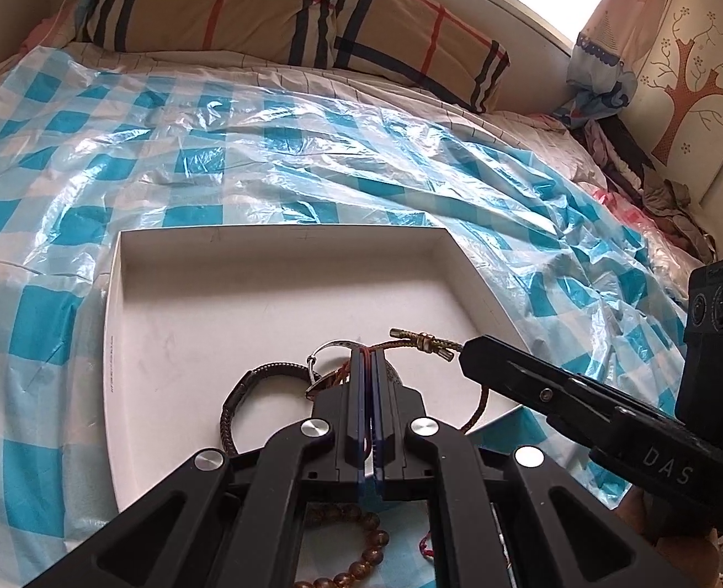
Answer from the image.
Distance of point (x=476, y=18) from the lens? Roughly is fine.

78 cm

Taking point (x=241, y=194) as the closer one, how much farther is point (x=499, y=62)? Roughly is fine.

53 cm

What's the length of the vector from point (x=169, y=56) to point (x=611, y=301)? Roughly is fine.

97 cm

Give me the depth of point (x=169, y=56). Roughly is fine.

52 cm

